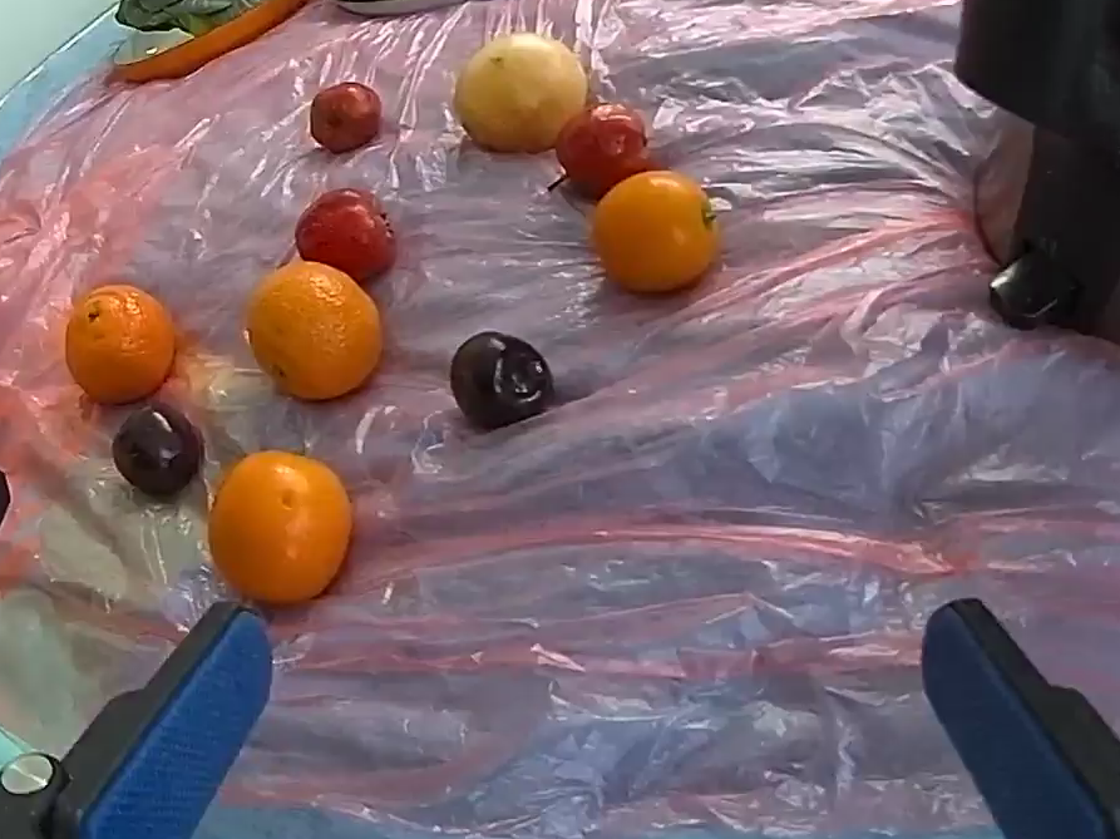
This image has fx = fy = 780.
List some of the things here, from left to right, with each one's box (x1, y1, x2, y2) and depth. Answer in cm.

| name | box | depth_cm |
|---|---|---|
| orange fruit | [64, 285, 176, 404] | 24.0 |
| orange fruit | [208, 450, 352, 604] | 18.1 |
| orange fruit | [246, 261, 381, 401] | 22.1 |
| red fruit | [295, 189, 395, 283] | 25.4 |
| red fruit | [310, 83, 381, 153] | 31.0 |
| yellow round fruit | [454, 33, 588, 153] | 28.2 |
| red fruit | [556, 103, 653, 201] | 26.1 |
| orange fruit | [592, 171, 717, 293] | 22.8 |

